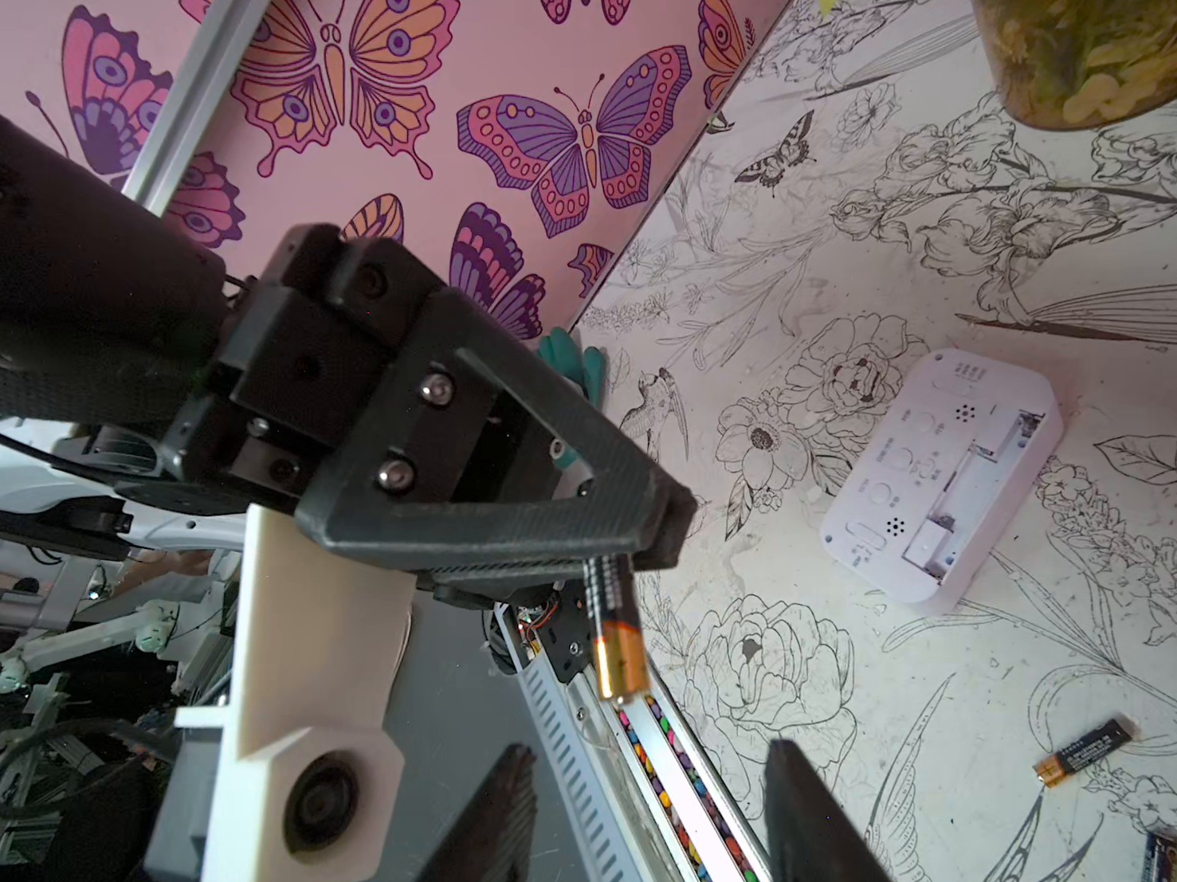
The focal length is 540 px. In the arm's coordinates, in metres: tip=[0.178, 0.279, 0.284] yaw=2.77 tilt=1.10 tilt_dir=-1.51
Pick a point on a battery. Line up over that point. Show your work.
Battery: at (1108, 735)
Spot straight below the gripper: (982, 776)
Error right in the image: about 0.059 m
Error up in the image: about 0.017 m
Image right, in the arm's axes = (cos(yaw), sin(yaw)) = (cos(2.77), sin(2.77)) = (-0.932, 0.363)
Image up, in the arm's axes = (-sin(yaw), cos(yaw)) = (-0.363, -0.932)
Move = error right * image right + error up * image up = 0.059 * (-0.932, 0.363) + 0.017 * (-0.363, -0.932) = (-0.061, 0.006) m
Goal = tip + move = (0.178, 0.279) + (-0.061, 0.006) = (0.117, 0.285) m
Distance to move = sqrt((-0.061)^2 + 0.006^2) = 0.061 m
Lined up already (within 0.02 m)? 0.061 >= 0.02, so no
